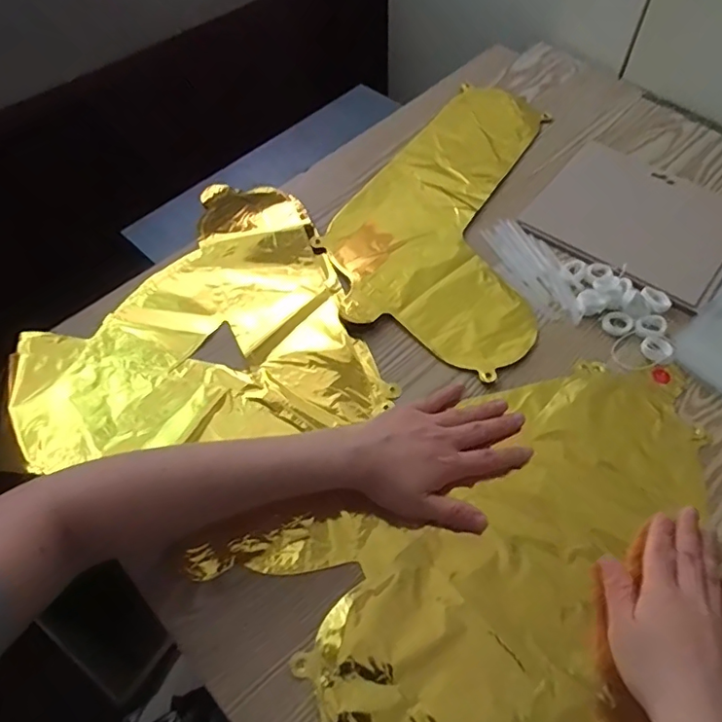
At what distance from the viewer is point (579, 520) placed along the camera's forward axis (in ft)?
1.370

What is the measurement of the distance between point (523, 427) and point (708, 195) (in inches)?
14.99

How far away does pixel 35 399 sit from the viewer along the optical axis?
492 mm

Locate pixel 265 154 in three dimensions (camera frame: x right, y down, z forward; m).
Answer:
(-0.125, -0.270, 0.712)

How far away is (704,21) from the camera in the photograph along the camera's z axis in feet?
2.023

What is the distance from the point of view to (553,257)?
56.4 centimetres

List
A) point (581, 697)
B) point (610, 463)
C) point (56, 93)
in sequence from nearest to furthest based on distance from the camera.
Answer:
point (581, 697), point (610, 463), point (56, 93)

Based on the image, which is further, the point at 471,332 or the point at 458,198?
the point at 458,198

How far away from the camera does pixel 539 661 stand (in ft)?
1.211

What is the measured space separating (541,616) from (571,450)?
13.3cm

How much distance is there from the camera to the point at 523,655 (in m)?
0.371

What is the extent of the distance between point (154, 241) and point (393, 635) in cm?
49.0

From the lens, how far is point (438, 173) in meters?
0.642

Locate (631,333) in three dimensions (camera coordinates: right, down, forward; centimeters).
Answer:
(25.1, -2.6, 50.6)

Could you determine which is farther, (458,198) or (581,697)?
(458,198)

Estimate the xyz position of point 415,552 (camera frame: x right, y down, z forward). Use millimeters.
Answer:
(40, 143, 409)

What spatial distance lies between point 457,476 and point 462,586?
0.079 meters

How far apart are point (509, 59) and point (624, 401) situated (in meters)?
0.542

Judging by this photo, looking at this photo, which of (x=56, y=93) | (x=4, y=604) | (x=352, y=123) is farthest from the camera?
(x=56, y=93)

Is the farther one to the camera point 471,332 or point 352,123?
point 352,123

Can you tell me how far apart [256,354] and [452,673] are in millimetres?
314

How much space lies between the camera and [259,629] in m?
0.387

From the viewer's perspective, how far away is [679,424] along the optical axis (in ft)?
1.507
